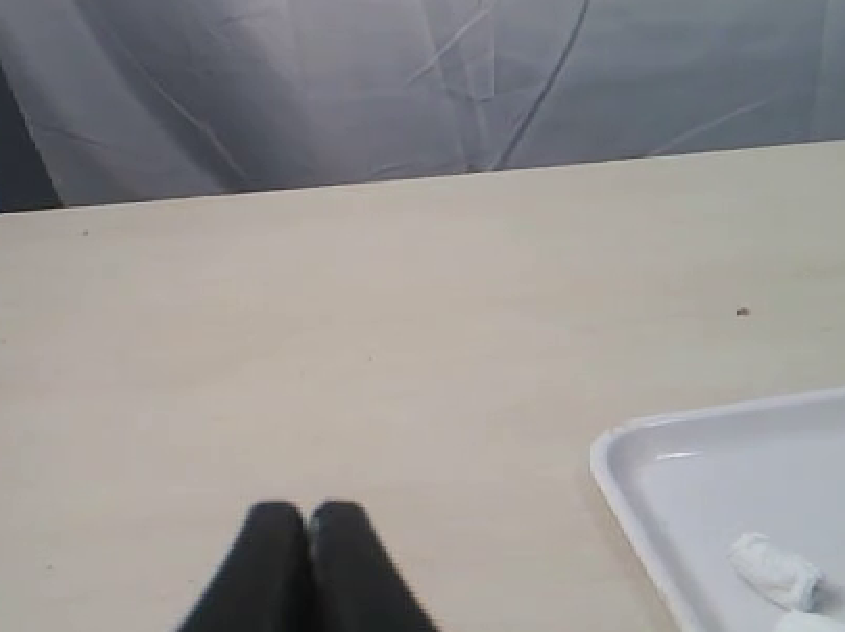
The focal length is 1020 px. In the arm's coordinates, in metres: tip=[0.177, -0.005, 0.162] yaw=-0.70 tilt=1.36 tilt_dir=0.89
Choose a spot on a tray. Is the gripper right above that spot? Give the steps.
Tray: at (679, 535)
Going straight down, the gripper lands: below the picture
Gap right in the picture ~ 0.119 m
Gap up in the picture ~ 0.183 m
Picture right, in the arm's axes = (cos(yaw), sin(yaw)) = (cos(-0.70), sin(-0.70)) = (0.765, -0.644)
Picture up, in the arm's axes = (-sin(yaw), cos(yaw)) = (0.644, 0.765)
Move = gap right * picture right + gap up * picture up = 0.119 * (0.765, -0.644) + 0.183 * (0.644, 0.765) = (0.209, 0.063) m
Goal = tip + move = (0.177, -0.005) + (0.209, 0.063) = (0.386, 0.058) m
Length of the move = sqrt(0.209**2 + 0.063**2) = 0.218 m
Lined up (within 0.02 m)? 0.218 >= 0.02, so no
